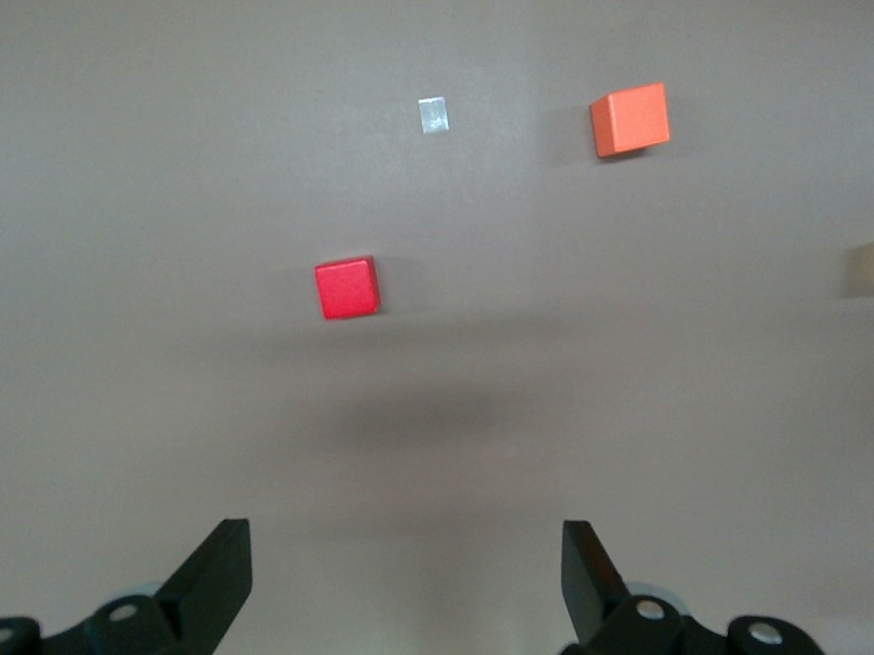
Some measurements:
**Question:** Edge to edge, how wide is the orange-red cube at (630, 119)?
A) 0.090 m
B) 0.061 m
**Answer:** B)

**Question:** Edge to edge, how wide is the red block at (347, 285)?
A) 0.097 m
B) 0.052 m
**Answer:** B)

